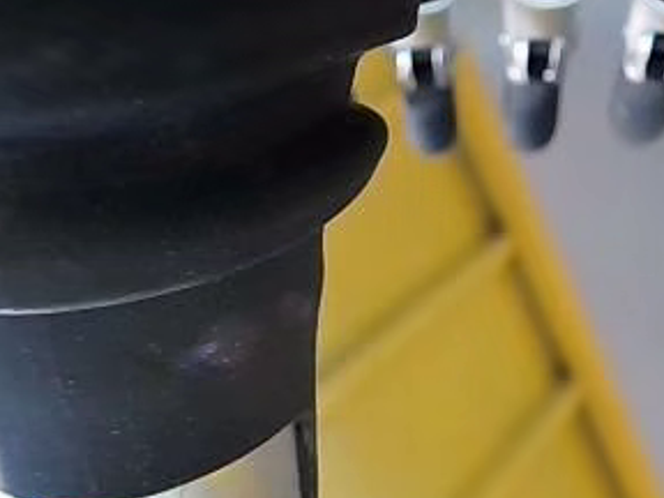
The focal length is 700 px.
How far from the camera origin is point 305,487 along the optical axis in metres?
0.09

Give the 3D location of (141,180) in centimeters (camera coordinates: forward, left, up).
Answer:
(6.2, 1.6, 0.6)

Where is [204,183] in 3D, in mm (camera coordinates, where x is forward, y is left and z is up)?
(63, 11, 6)

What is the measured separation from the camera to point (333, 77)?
0.07 meters

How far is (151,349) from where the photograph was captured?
0.07 meters

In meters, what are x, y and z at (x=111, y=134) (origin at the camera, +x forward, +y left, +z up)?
(0.058, 0.017, 0.009)

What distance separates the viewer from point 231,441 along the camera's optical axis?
0.264 ft

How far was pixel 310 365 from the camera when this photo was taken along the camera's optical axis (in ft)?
0.28

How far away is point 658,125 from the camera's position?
169 millimetres

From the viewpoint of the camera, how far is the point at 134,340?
0.231 ft

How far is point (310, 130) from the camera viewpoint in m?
0.07

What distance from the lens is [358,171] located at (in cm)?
7.2
